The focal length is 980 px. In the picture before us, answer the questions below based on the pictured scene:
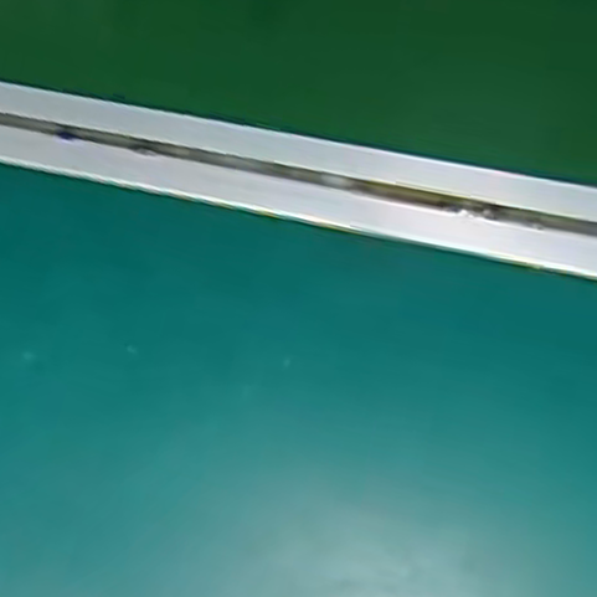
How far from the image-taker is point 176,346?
13.50 inches

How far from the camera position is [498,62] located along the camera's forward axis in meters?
0.799

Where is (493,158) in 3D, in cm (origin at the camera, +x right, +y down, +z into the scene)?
(16.2, -11.8, 82.9)

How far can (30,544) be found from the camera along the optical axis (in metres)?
0.324

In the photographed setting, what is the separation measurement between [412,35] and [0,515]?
57.9 cm

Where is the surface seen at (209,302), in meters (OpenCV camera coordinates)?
(-0.032, 0.001, 0.350)

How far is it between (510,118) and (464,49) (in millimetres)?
69

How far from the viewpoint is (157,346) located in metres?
0.343

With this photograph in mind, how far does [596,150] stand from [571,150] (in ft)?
0.063

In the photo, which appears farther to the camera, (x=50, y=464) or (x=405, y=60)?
(x=405, y=60)

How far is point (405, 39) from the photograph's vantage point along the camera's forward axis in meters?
0.790

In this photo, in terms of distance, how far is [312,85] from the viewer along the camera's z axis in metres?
0.793

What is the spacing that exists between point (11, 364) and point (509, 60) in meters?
0.574

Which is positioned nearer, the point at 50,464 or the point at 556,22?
the point at 50,464

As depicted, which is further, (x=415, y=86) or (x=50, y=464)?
(x=415, y=86)

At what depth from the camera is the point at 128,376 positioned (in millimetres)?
337

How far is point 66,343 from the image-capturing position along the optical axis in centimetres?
34.4

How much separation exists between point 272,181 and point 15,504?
156 mm

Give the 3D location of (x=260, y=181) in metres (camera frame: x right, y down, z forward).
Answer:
(-0.015, -0.047, 0.387)

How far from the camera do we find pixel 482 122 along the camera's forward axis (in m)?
0.818

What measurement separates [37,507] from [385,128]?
1.822ft
